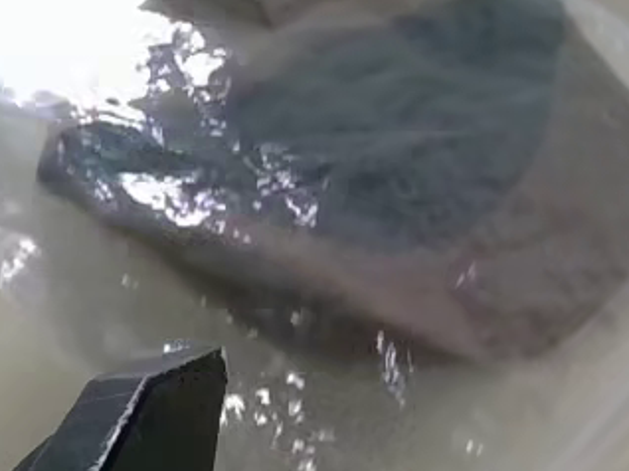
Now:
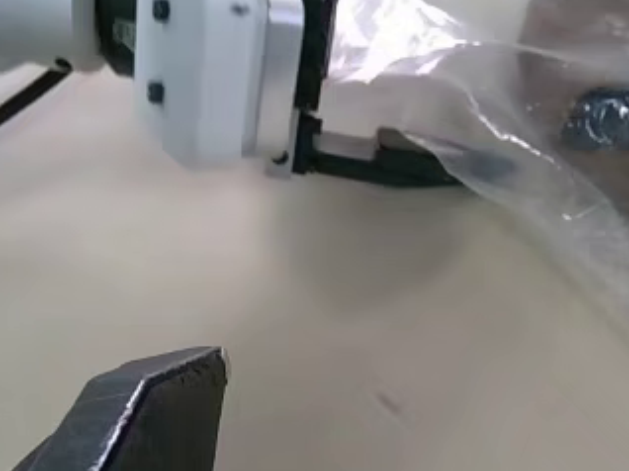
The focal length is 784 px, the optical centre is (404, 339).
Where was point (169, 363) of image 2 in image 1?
on the gripper
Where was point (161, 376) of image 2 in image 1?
on the gripper
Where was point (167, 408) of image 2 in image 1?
on the gripper
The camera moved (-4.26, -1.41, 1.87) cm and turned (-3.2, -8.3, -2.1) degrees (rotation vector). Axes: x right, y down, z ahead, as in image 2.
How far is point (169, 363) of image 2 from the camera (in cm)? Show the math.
Match in image 1: it moves with the camera, so can't triangulate
Estimated depth ≈ 8.4 cm
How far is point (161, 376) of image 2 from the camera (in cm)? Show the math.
Match in image 1: it moves with the camera, so can't triangulate
Estimated depth ≈ 7.9 cm
